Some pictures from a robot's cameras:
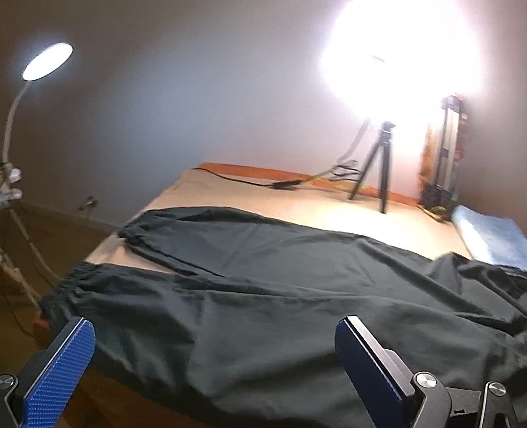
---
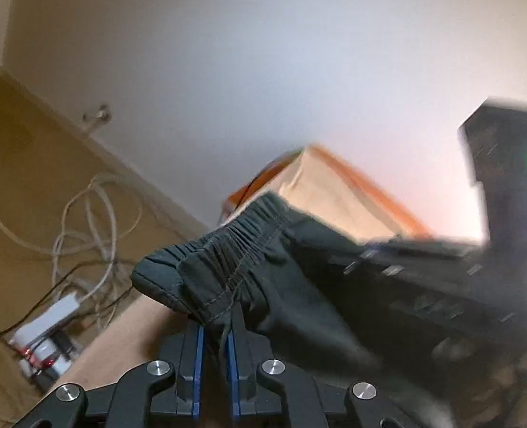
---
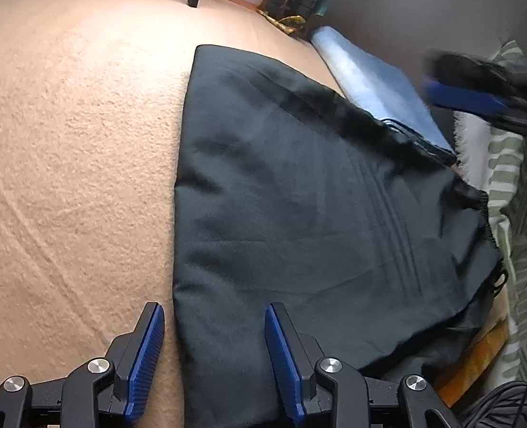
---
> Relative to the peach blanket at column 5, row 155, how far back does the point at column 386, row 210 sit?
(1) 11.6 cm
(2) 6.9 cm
(1)
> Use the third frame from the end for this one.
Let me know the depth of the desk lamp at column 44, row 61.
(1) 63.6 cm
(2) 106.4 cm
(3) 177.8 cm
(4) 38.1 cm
(4)
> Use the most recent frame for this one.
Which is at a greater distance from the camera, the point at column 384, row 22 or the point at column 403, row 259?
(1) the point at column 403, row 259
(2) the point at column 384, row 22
(2)
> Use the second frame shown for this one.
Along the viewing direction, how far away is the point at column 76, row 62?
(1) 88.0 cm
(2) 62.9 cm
(2)
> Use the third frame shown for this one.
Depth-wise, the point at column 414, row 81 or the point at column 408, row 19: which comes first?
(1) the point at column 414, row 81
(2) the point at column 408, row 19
(2)
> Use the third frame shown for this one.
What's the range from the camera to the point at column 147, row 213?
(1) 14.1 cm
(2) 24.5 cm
(1)
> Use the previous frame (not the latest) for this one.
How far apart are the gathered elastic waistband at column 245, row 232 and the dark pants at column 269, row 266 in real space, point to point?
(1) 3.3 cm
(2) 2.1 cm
(2)
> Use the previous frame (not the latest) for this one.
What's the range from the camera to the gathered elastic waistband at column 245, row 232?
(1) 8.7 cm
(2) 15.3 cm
(2)
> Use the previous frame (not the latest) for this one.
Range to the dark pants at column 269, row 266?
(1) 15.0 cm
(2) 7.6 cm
(1)
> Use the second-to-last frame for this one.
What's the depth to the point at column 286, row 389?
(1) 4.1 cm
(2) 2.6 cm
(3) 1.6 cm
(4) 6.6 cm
(4)
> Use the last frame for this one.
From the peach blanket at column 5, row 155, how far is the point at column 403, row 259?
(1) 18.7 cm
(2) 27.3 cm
(2)
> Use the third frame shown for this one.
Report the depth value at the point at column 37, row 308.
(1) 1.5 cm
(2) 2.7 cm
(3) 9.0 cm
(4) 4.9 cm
(3)
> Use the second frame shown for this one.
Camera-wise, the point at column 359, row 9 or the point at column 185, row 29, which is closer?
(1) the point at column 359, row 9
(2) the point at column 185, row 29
(1)
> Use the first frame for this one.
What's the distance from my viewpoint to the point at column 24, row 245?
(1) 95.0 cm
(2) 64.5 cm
(1)
